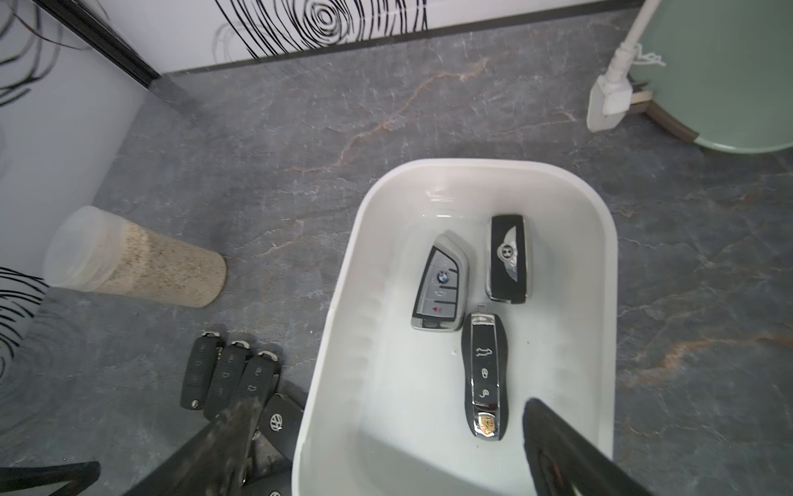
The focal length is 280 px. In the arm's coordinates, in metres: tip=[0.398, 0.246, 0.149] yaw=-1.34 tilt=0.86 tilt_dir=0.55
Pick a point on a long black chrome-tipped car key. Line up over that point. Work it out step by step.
Long black chrome-tipped car key: pixel (485, 373)
Where the gripper would land: (448, 376)
Error right in the image ~ 0.029 m
Error up in the image ~ 0.004 m
Image right, in the arm's axes = (cos(yaw), sin(yaw)) = (cos(-1.34), sin(-1.34)) = (0.229, -0.973)
Image up, in the arm's axes = (-sin(yaw), cos(yaw)) = (0.973, 0.229)
Move = error right * image right + error up * image up = 0.029 * (0.229, -0.973) + 0.004 * (0.973, 0.229) = (0.011, -0.027) m
Target = tip + move = (0.398, 0.246) + (0.011, -0.027) = (0.409, 0.219) m
Distance to move = sqrt(0.011**2 + (-0.027)**2) = 0.029 m
Lined up before the move (within 0.02 m)? 0.029 >= 0.02, so no
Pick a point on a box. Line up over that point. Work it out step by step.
Box: pixel (343, 301)
Where the gripper would land: (448, 376)
Error right in the image ~ -0.065 m
Error up in the image ~ 0.048 m
Image right, in the arm's axes = (cos(yaw), sin(yaw)) = (cos(-1.34), sin(-1.34)) = (0.229, -0.973)
Image up, in the arm's axes = (-sin(yaw), cos(yaw)) = (0.973, 0.229)
Move = error right * image right + error up * image up = -0.065 * (0.229, -0.973) + 0.048 * (0.973, 0.229) = (0.032, 0.074) m
Target = tip + move = (0.398, 0.246) + (0.032, 0.074) = (0.430, 0.320) m
Distance to move = sqrt(0.032**2 + 0.074**2) = 0.081 m
Lined up before the move (within 0.02 m)? 0.081 >= 0.02, so no
